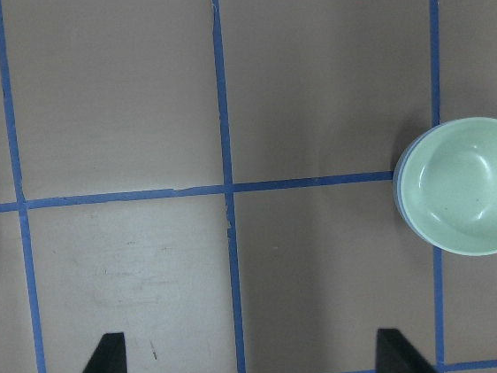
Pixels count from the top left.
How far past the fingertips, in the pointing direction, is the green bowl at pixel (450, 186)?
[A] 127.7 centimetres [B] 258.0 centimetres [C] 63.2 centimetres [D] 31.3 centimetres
[D]
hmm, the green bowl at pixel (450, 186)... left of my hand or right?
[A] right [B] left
[A]
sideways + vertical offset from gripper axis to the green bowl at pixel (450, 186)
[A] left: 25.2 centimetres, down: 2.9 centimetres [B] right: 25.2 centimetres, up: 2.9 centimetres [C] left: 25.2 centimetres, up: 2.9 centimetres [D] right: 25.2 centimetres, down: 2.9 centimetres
[B]
